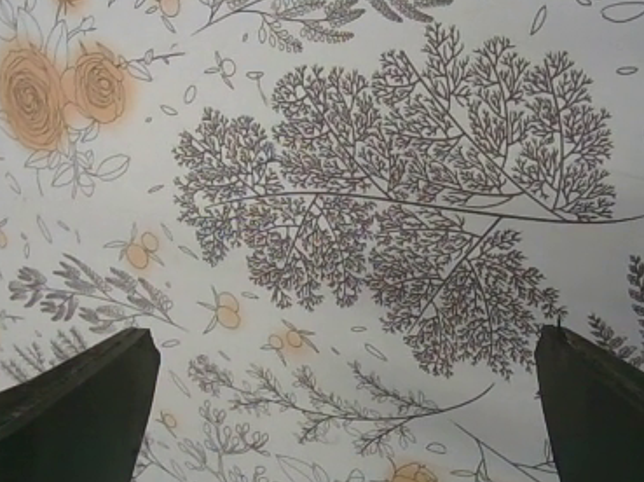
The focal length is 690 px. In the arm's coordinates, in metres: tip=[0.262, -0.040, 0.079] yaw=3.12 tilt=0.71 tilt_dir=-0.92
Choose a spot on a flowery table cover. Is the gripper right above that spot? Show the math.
Flowery table cover: at (337, 107)
Where the gripper would land: (457, 250)
Gap right in the picture ≈ -0.040 m
Gap up in the picture ≈ 0.040 m
Picture right, in the arm's axes = (cos(yaw), sin(yaw)) = (cos(3.12), sin(3.12)) = (-1.000, 0.022)
Picture up, in the arm's axes = (-sin(yaw), cos(yaw)) = (-0.022, -1.000)
Move = gap right * picture right + gap up * picture up = -0.040 * (-1.000, 0.022) + 0.040 * (-0.022, -1.000) = (0.039, -0.041) m
Goal = tip + move = (0.262, -0.040) + (0.039, -0.041) = (0.301, -0.081) m
Distance to move = sqrt(0.039^2 + (-0.041)^2) = 0.057 m
Lined up (within 0.02 m)? 0.057 >= 0.02, so no
